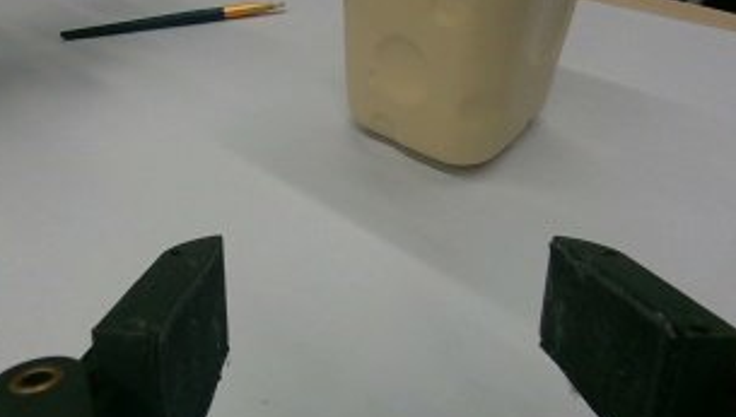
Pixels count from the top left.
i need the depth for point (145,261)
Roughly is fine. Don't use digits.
Two hundred four millimetres.
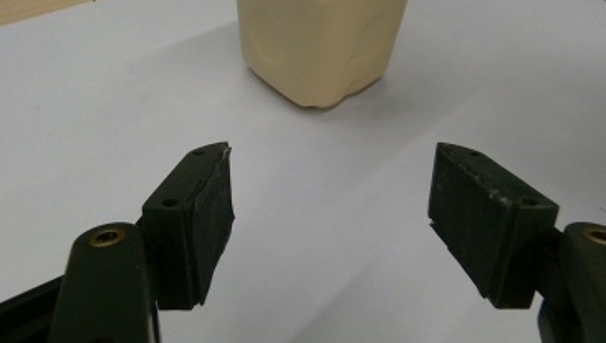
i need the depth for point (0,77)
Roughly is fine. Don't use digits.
Two hundred thirty-seven millimetres.
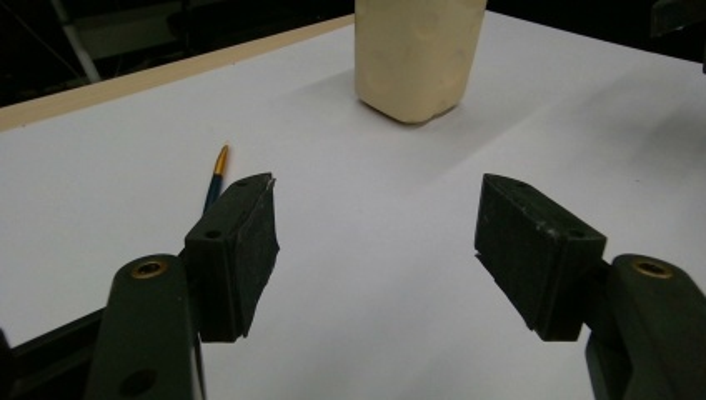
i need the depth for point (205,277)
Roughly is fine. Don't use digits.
Seventy-four millimetres.
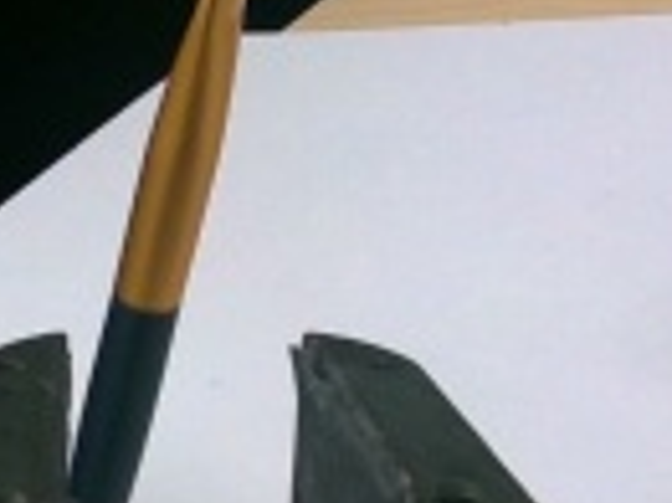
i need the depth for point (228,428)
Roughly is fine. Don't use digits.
Three hundred forty-five millimetres.
